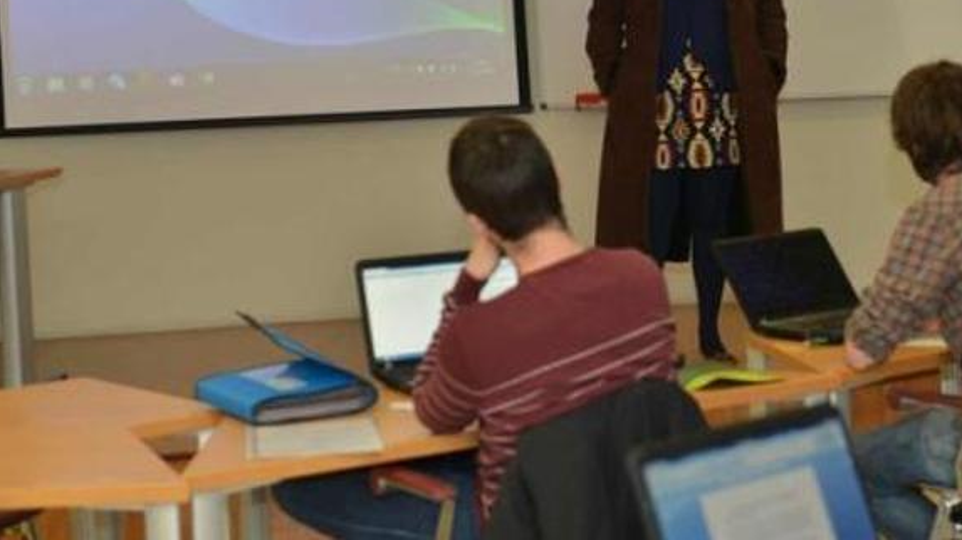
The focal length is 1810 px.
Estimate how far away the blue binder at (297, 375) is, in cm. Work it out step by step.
Edges: (236, 314), (377, 393)
Actual span ≈ 28.0 cm
Span in the image = √((377 − 236)² + (393 − 314)²) = 162 px
Depth = focal length × actual span ÷ span in the image = 1810 × 28.0 ÷ 162 = 312.8 cm
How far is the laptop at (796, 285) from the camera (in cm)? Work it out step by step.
Edges: (729, 285), (852, 285)
Actual span ≈ 25.5 cm
Span in the image = 852 − 729 = 123 px
Depth = focal length × actual span ÷ span in the image = 1810 × 25.5 ÷ 123 = 375.2 cm
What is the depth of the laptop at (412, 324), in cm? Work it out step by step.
Edges: (355, 280), (516, 280)
Actual span ≈ 30.4 cm
Span in the image = 516 − 355 = 161 px
Depth = focal length × actual span ÷ span in the image = 1810 × 30.4 ÷ 161 = 341.8 cm
